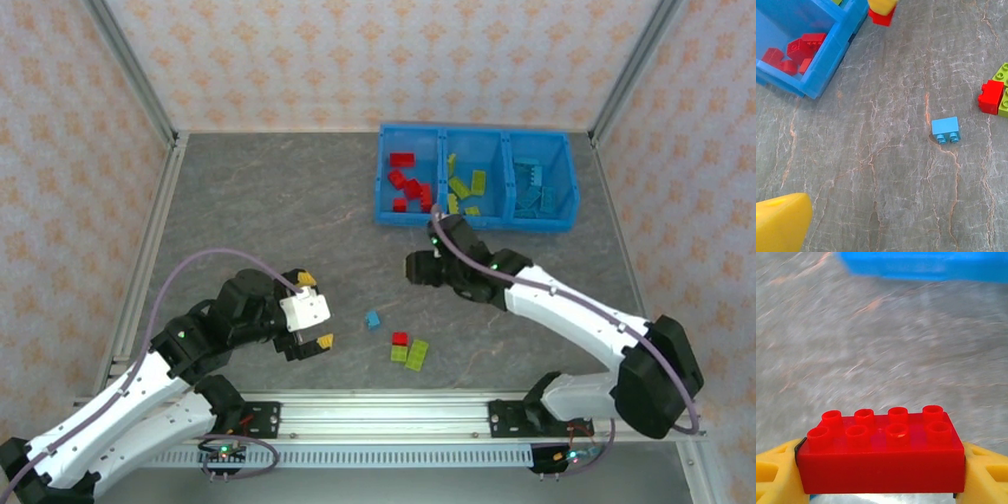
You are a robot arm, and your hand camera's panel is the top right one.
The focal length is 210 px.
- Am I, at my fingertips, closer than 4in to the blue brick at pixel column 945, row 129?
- no
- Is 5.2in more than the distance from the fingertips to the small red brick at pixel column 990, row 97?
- no
